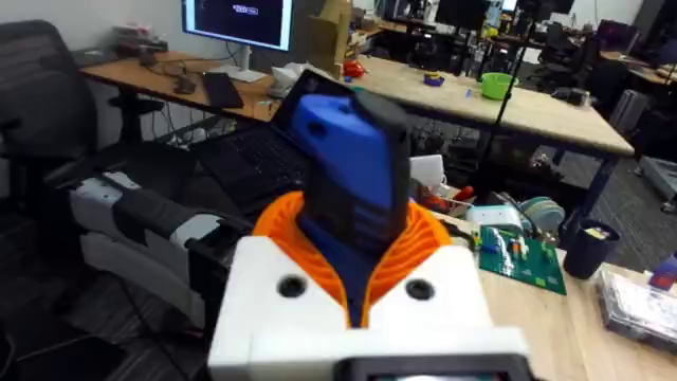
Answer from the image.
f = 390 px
Q1. How far does the camera sit from the surface at x=148, y=31?
A1. 2.23 meters

Q2. Assess if the surface at x=660, y=37 is at a larger distance from the camera than the screwdriver seen at x=349, y=180.
A2. yep

Q3. Please report the distance between the lens and the surface at x=477, y=102.
A3. 2.31 meters

Q4. depth of the surface at x=285, y=72
A4. 1.74 meters

